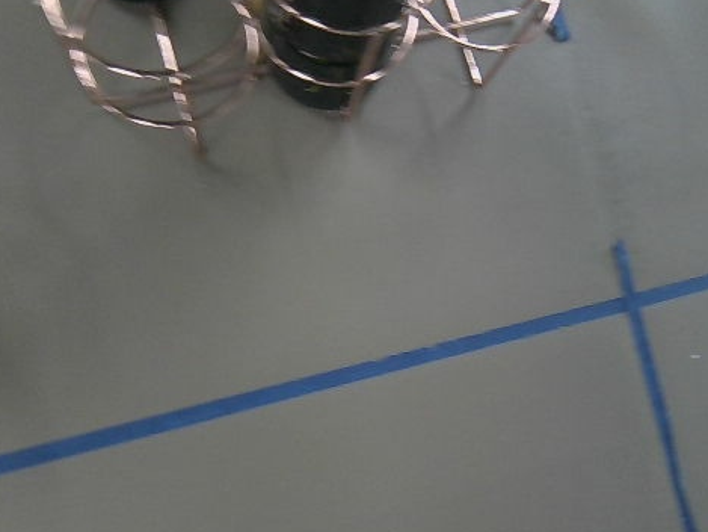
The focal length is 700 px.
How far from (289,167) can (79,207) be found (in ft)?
0.38

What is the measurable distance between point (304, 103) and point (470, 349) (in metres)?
0.18

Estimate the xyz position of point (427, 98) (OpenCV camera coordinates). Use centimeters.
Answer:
(4.6, -10.3, 43.5)

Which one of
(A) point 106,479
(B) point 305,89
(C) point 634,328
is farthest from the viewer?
(C) point 634,328

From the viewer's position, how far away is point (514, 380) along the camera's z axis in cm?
41.4

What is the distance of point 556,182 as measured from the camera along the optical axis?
43.9 centimetres

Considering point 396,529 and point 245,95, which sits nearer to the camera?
point 396,529

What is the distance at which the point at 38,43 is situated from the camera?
1.332 ft

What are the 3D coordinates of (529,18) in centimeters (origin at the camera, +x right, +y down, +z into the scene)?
(11.4, -16.1, 45.3)

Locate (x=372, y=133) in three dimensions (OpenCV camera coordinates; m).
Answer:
(0.011, -0.080, 0.426)

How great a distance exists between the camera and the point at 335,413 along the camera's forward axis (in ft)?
1.30

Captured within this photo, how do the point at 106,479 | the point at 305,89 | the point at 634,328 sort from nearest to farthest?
the point at 106,479 → the point at 305,89 → the point at 634,328

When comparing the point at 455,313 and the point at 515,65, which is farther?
the point at 515,65

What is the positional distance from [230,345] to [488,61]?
238 millimetres

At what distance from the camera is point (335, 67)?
366mm

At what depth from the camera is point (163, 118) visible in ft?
1.34

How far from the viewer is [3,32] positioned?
40.4 cm

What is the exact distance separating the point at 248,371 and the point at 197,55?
0.18 m

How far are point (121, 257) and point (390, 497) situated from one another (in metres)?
0.20

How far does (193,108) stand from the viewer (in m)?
0.41

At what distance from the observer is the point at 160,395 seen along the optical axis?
1.262 ft

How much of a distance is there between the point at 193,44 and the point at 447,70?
0.503ft

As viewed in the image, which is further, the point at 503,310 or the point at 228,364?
the point at 503,310
